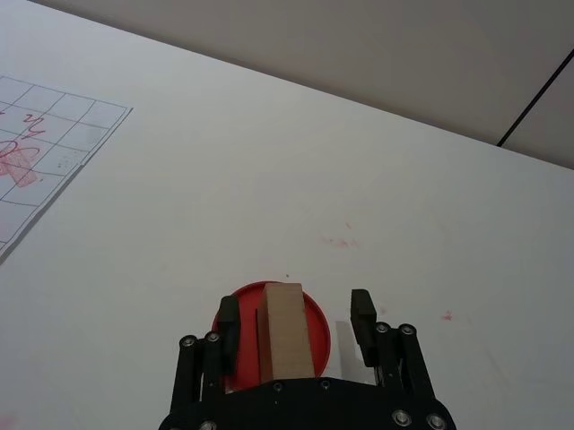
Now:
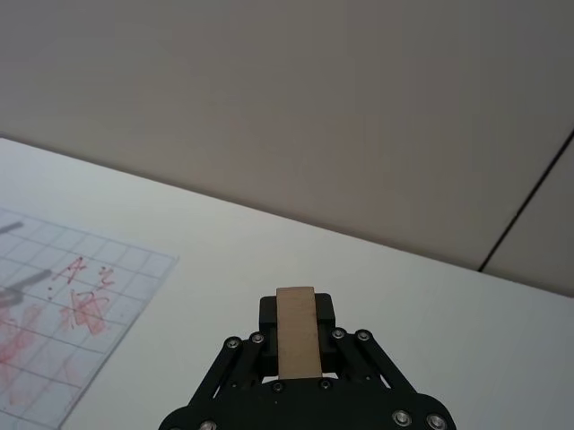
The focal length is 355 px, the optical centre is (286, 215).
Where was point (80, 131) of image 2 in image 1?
out of view
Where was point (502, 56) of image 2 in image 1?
out of view
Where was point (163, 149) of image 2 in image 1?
out of view
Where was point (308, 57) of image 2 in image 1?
out of view
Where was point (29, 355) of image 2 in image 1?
out of view
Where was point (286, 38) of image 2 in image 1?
out of view
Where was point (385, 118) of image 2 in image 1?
out of view
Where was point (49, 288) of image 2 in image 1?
out of view
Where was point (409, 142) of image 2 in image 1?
out of view
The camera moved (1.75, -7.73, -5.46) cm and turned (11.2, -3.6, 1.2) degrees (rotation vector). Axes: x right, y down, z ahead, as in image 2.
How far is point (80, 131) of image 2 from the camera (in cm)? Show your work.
Match in image 1: out of view, so can't triangulate
Depth ~ 47.8 cm
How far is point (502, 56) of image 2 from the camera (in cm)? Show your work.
Match in image 1: out of view, so can't triangulate
Depth ~ 26.6 cm
